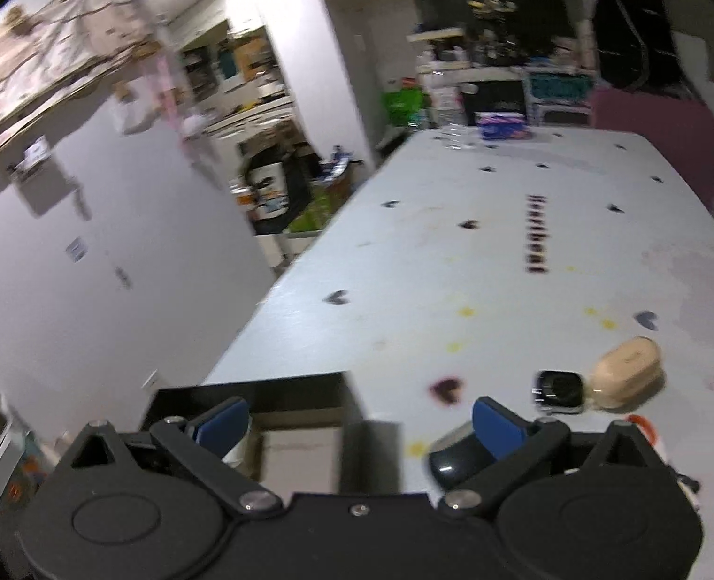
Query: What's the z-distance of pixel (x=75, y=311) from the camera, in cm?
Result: Pixel (x=75, y=311) sits about 77.3 cm away.
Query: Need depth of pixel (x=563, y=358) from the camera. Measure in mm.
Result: Close to 272 mm.
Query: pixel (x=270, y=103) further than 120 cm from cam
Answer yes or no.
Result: yes
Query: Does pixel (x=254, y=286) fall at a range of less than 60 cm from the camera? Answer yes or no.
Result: no
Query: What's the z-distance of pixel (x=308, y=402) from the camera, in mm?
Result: Maybe 270 mm.
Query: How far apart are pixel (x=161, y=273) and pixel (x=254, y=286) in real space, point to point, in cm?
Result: Roughly 45.5 cm.
